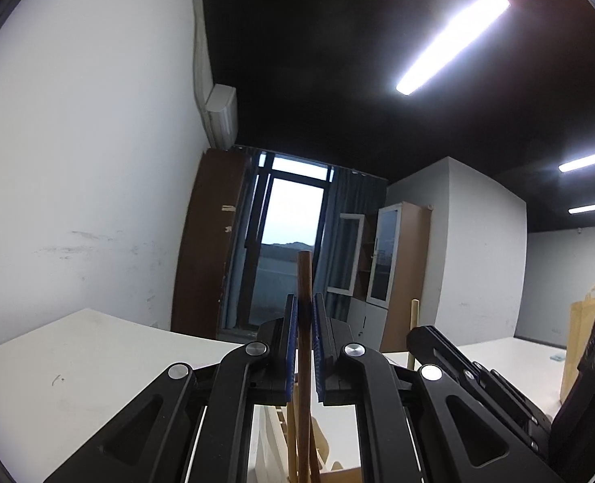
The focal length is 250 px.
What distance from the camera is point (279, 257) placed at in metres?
3.08

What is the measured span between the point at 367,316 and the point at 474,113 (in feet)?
7.12

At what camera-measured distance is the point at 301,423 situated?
10.0cm

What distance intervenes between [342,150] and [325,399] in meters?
3.02

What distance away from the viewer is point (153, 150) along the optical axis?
111.0 cm

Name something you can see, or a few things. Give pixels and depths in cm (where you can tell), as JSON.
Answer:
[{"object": "dark brown round wooden stick", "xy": [305, 283], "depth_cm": 12.6}, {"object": "window", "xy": [292, 234]}, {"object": "brown paper bag", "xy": [583, 331]}, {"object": "tan stick", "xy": [414, 315]}, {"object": "white table", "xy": [77, 359]}, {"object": "pale wooden holder", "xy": [276, 440]}]

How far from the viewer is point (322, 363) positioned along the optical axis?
0.08 meters

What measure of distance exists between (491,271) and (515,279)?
565 mm

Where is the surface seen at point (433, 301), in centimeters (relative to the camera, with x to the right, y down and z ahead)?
(120.5, 53.1, 192.8)

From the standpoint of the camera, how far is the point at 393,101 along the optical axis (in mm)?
1771

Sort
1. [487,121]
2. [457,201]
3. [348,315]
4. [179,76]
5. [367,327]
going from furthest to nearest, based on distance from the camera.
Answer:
[348,315] > [367,327] > [457,201] > [487,121] > [179,76]

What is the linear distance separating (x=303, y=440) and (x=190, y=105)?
6.119ft

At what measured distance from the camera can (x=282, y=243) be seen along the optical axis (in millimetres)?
3085

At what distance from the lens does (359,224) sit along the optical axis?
9.407ft

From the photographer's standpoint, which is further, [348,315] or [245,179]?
[348,315]

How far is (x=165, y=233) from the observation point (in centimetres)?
156.5

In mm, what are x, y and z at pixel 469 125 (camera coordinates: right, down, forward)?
(1539, -1052, 1669)

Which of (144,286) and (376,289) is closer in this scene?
(144,286)
